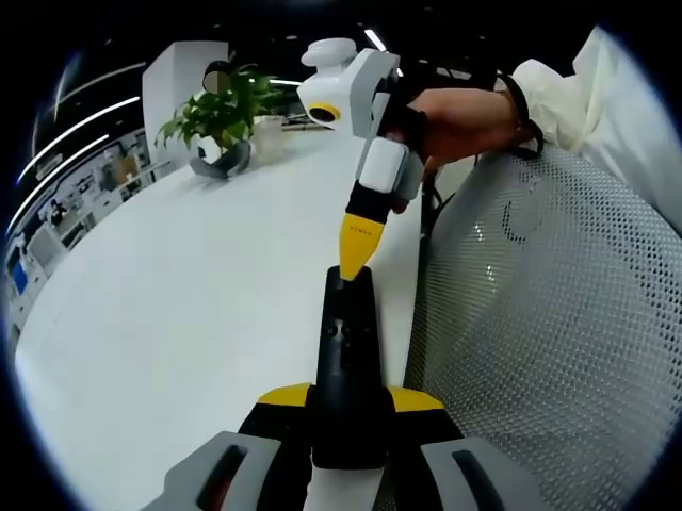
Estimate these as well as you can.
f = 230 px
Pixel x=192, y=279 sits 19.6 centimetres from the camera.
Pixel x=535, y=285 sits 9.4 centimetres from the camera.
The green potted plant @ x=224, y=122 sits 42.2 centimetres from the camera.
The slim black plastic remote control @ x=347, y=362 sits 11.2 centimetres from the camera.
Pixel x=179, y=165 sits 167.9 centimetres from the camera.
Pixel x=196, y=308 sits 16.8 centimetres from the camera.
